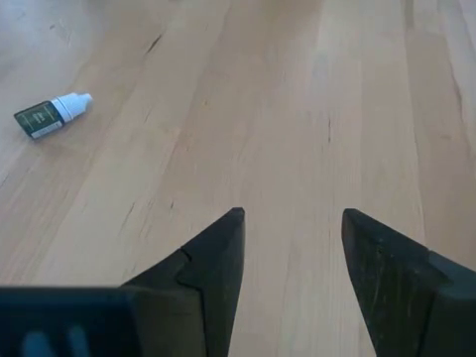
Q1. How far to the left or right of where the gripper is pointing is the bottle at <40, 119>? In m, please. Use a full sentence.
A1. For the fingers to line up with the bottle at <40, 119>, the hand should shift 0.158m left.

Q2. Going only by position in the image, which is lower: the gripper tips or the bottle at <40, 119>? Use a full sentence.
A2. The gripper tips are lower in the image.

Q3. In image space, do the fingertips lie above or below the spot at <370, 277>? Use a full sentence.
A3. In the image, the fingertips are above the spot at <370, 277>.

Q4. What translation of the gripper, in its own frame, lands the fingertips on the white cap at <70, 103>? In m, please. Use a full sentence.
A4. In the end effector's own frame, reaching the white cap at <70, 103> takes a move of 0.143m left, 0.027m up and 0.128m forward.

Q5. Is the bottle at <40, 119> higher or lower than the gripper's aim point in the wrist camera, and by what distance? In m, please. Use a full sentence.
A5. The up/down offset of the bottle at <40, 119> from the tool axis, in the end effector's frame, is 0.018m up.

